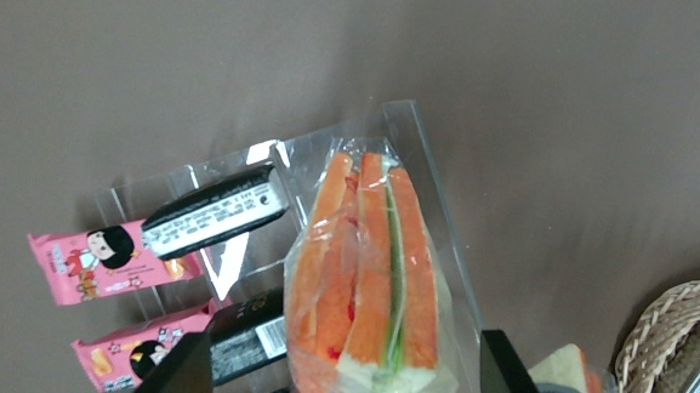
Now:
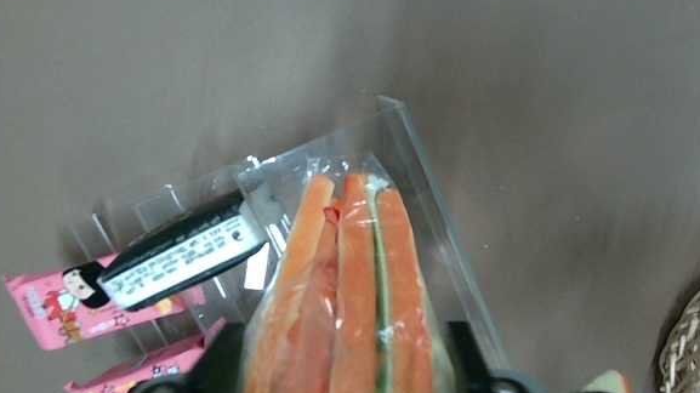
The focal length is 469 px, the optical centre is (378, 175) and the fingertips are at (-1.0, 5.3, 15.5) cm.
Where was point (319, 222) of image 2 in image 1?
[342, 186]
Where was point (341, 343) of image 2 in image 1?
[365, 263]
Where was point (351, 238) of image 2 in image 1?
[369, 199]
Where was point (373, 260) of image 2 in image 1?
[387, 215]
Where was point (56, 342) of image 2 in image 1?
[72, 298]
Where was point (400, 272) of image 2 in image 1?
[409, 225]
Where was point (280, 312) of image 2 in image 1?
[316, 243]
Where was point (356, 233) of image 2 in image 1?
[373, 196]
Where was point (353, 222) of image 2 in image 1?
[370, 188]
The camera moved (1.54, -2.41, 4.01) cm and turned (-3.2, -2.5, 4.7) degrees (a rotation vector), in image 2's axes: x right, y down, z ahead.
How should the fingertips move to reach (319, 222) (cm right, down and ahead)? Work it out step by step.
Same point in image 1: (342, 186)
Lens distortion: small
With the camera's turn undone = (342, 186) rotated by (3.2, 2.5, -4.7) degrees = (362, 162)
Shift in y = 162 − 222 = -60 px
Pixels from centre = 162 − 175 = -13 px
Depth = (focal length × move down − pixels from centre × move ahead) ÷ shift = (469 × (-2.41) − (-13) × 4.01) ÷ (-60) = (-1130.29 − (-52.13)) ÷ (-60) = -1078.16 ÷ (-60) = 18.0 cm
Right of the camera = (x − centre x) × depth ÷ focal length = (319 − 378) × 18.0 ÷ 469 = -2.3 cm
Down from the camera = (y − centre y) × depth ÷ focal length = (222 − 175) × 18.0 ÷ 469 = 1.8 cm
Offset = (right, down, depth) − fingertips = (-2.3, 1.8, 18.0) − (-1.0, 5.3, 15.5) = (-1.3, -3.5, 2.5) cm
If I closed now, would that point be between the fingertips? no
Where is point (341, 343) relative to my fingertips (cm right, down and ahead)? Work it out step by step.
Same point in image 1: (365, 263)
Lens distortion: small
With the camera's turn undone = (365, 263) rotated by (3.2, 2.5, -4.7) degrees = (392, 236)
Shift in y = 236 − 343 = -107 px
Pixels from centre = 236 − 175 = 61 px
Depth = (focal length × move down − pixels from centre × move ahead) ÷ shift = (469 × (-2.41) − 61 × 4.01) ÷ (-107) = (-1130.29 − 244.61) ÷ (-107) = -1374.9 ÷ (-107) = 12.8 cm
Right of the camera = (x − centre x) × depth ÷ focal length = (341 − 378) × 12.8 ÷ 469 = -1.0 cm
Down from the camera = (y − centre y) × depth ÷ focal length = (343 − 175) × 12.8 ÷ 469 = 4.6 cm
Offset = (right, down, depth) − fingertips = (-1.0, 4.6, 12.8) − (-1.0, 5.3, 15.5) = (0.0, -0.7, -2.7) cm
If I closed now, would that point be between the fingertips? maybe
